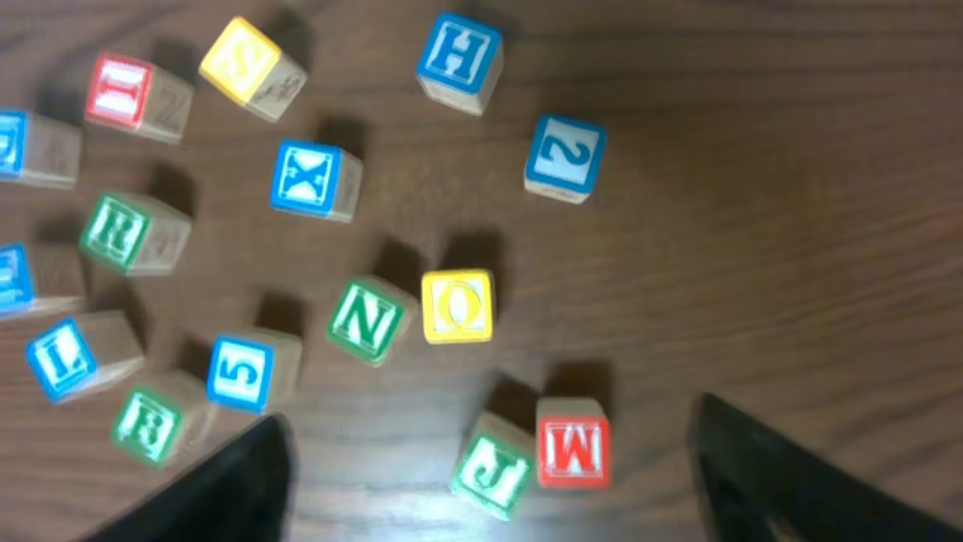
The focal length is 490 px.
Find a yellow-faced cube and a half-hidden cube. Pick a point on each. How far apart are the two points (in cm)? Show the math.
Yellow-faced cube: pixel (456, 291), depth ≈ 21.8 cm
Half-hidden cube: pixel (566, 152), depth ≈ 21.3 cm
Difference in the image plane ≈ 7.7 cm
Depth difference = 21.8 - 21.3 = 0.5 cm
Total distance = √(difference in the image plane² + depth difference²) = √(7.7² + 0.5²) = 7.7 cm
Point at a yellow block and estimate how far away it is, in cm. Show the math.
Location: (243, 57)
Edges: (219, 88), (260, 33)
Apparent span = √((260 - 219)² + (88 - 33)²) = 69 px
Physical span ≈ 3.2 cm
Distance = focal length · physical span / apparent span = 490 · 3.2 / 69 = 22.7 cm
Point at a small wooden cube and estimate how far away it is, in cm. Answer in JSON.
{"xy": [85, 354], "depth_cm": 23.6}
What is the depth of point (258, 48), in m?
0.228
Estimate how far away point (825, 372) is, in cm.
23.4
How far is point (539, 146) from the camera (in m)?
0.215
